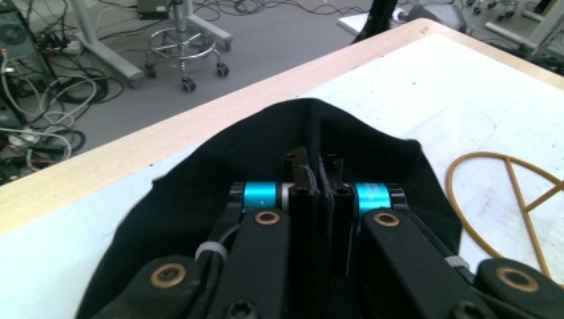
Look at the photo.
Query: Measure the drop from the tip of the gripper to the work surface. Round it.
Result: Approximately 5 inches
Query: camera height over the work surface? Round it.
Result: Approximately 9 inches
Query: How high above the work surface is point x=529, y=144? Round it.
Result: Approximately 0 inches
